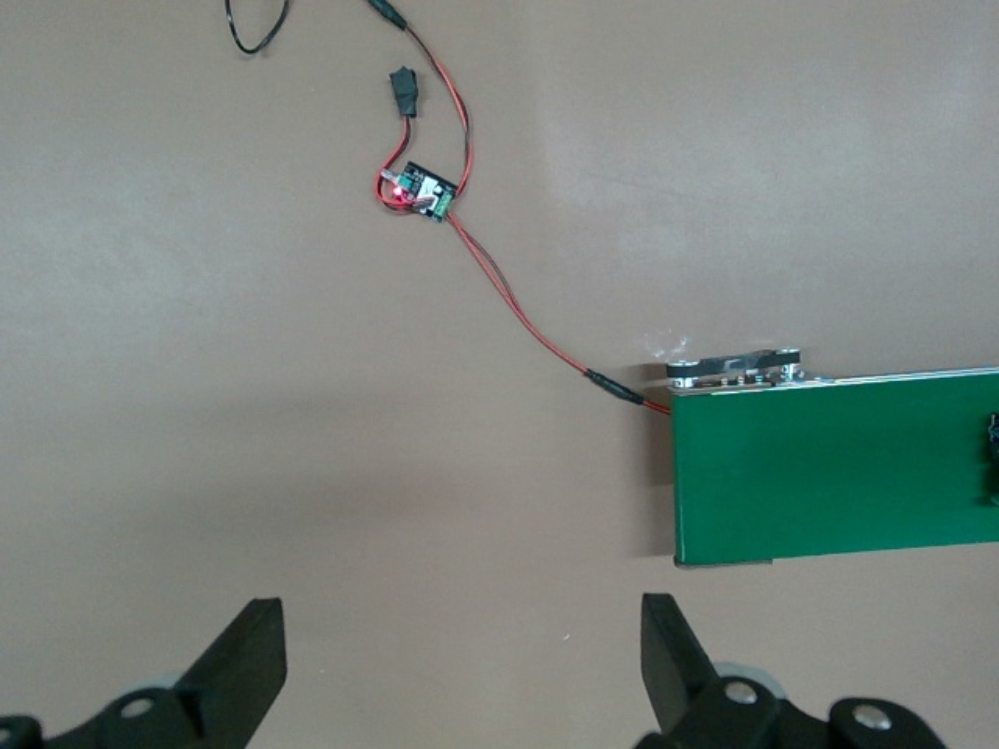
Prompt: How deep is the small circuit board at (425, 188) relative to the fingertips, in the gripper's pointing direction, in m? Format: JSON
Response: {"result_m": 0.379}

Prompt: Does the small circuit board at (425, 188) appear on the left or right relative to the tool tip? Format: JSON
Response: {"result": "left"}

